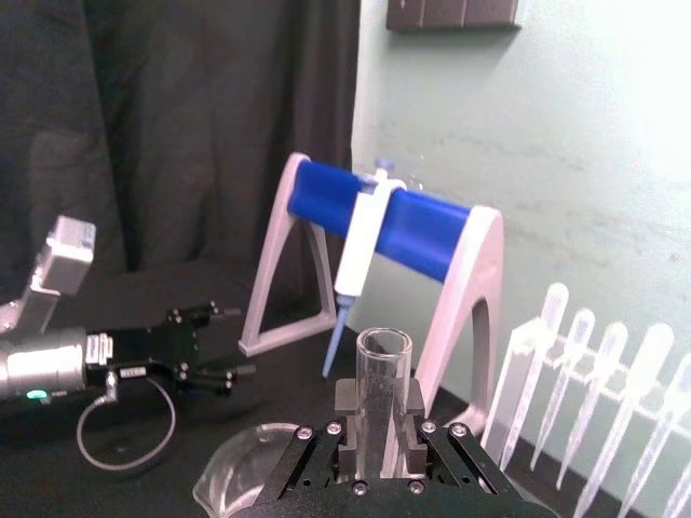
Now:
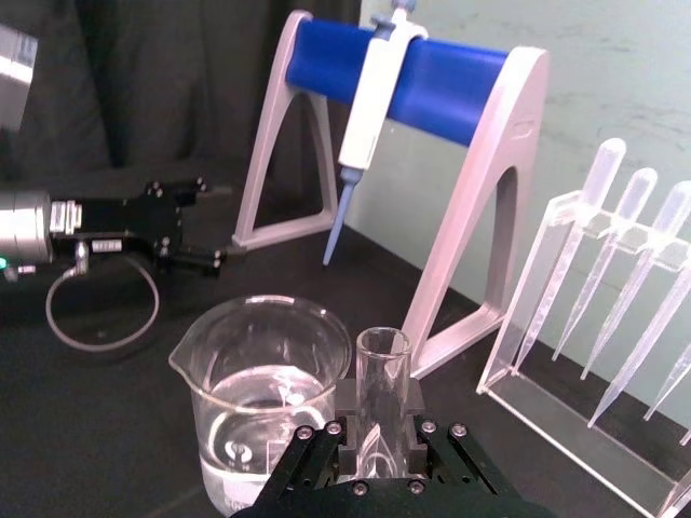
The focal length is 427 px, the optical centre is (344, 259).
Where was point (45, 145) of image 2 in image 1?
hidden
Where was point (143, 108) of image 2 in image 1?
[158, 219]
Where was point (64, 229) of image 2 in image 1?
[98, 361]
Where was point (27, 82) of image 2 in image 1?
[88, 262]
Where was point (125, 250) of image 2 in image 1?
[148, 374]
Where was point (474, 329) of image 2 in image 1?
hidden
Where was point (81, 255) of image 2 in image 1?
[111, 383]
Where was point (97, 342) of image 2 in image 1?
[119, 460]
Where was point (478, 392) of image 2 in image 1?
hidden
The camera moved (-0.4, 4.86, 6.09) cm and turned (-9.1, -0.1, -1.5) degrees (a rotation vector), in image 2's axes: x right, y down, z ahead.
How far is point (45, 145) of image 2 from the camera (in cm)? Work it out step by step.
Match in image 1: hidden, so can't triangulate
Estimated depth ≈ 66.1 cm
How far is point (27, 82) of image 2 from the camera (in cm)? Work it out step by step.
Match in image 1: (88, 262)
Lens distortion: small
Without the rotation = (88, 262) rotated by (9.1, 0.1, 1.5) degrees = (87, 187)
Parallax in y = 187 − 82 = 105 px
Pixels from centre = 187 − 259 = -72 px
Depth = (focal length × move down − pixels from centre × move ahead) ÷ parallax = (427 × 4.86 − (-72) × 6.09) ÷ 105 = (2075.22 − (-438.48)) ÷ 105 = 2513.7 ÷ 105 = 23.9 cm
